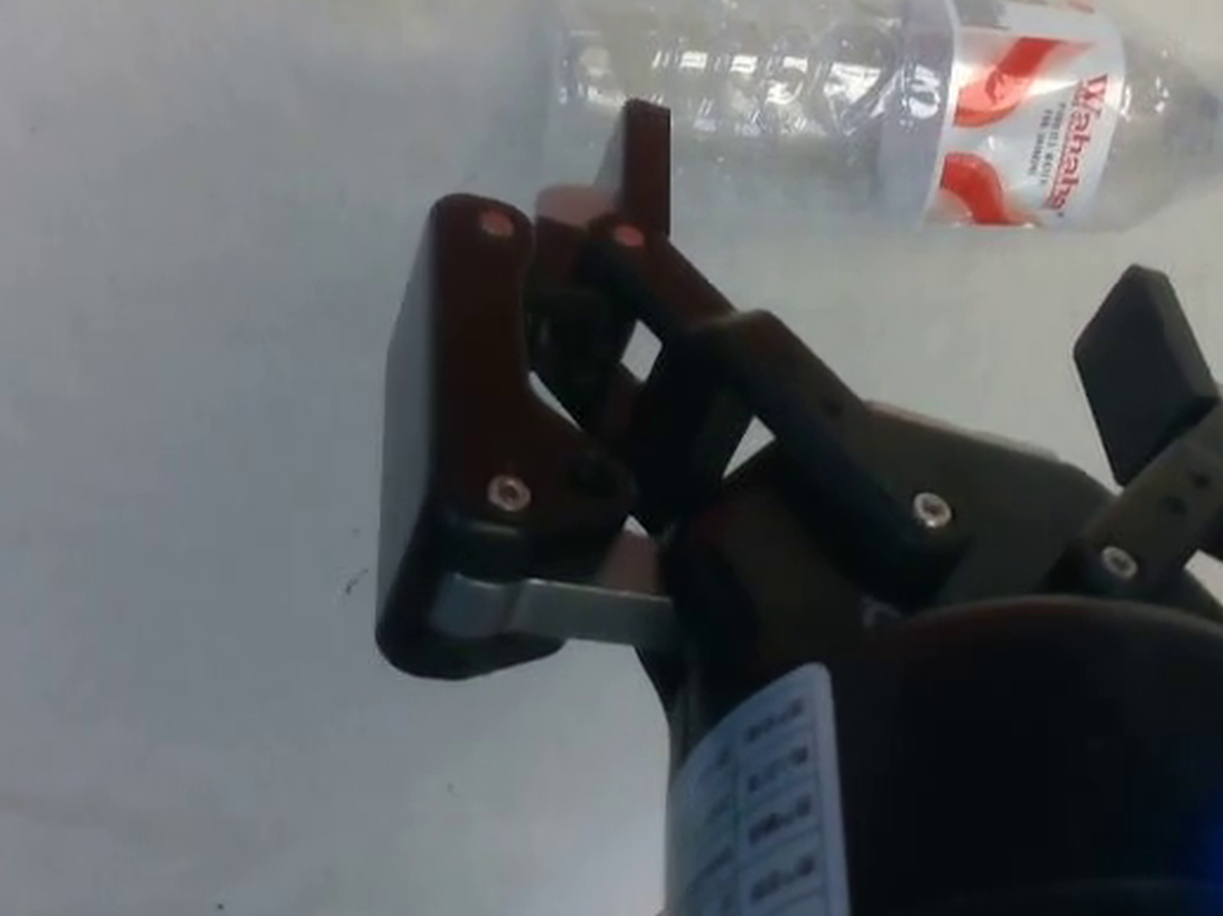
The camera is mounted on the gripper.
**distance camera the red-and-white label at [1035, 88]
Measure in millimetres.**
About 388 mm

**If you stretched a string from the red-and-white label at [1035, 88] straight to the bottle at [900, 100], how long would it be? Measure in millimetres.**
About 36 mm

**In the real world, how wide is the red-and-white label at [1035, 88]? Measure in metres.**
About 0.047 m

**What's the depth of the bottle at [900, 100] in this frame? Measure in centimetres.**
About 38.8 cm

